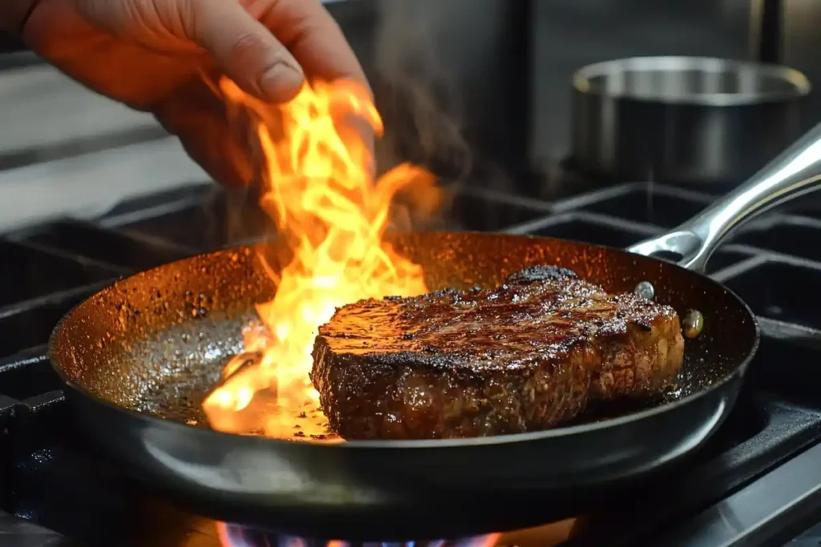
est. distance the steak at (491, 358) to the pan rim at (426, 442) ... 9 cm.
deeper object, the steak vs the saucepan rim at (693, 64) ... The saucepan rim.
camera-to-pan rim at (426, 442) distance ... 64 cm.
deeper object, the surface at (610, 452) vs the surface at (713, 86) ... The surface at (713, 86).
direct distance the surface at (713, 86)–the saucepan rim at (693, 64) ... 2 cm.
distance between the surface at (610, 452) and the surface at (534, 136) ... 65 cm.
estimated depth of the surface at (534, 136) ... 128 cm.
